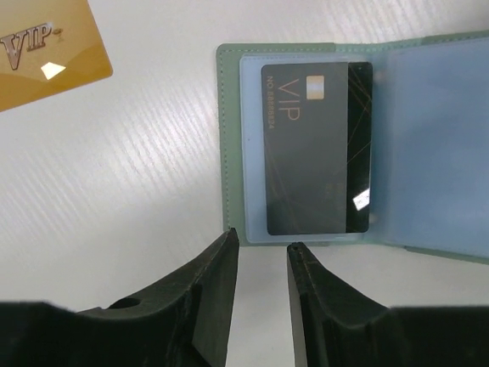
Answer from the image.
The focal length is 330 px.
Along its longest axis, how long is the black VIP card? 8.7 cm
Give your best guess for how wide the black VIP card is. 5.3 cm
Compute the depth of the black VIP card in camera coordinates. 16.9 cm
